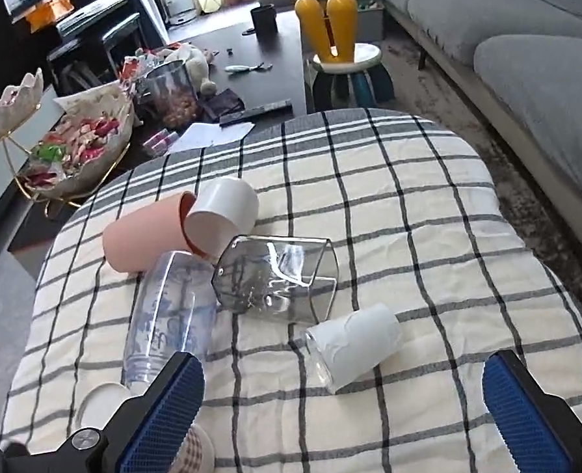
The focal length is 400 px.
Is the spot at 530,32 further away from the camera than the spot at 480,370? Answer: Yes
Range to the spot at 206,353? Answer: 32.2 cm
Taking depth into account, what's the distance between the spot at 566,94 and the spot at 276,28? Answer: 101.9 cm
I want to know how far the spot at 450,324 is from the camera. Answer: 29.7 cm
How far is the spot at 276,28 from where the picture was taken? Answer: 131.1 cm
What's the depth to the spot at 393,30? Answer: 218.5 cm
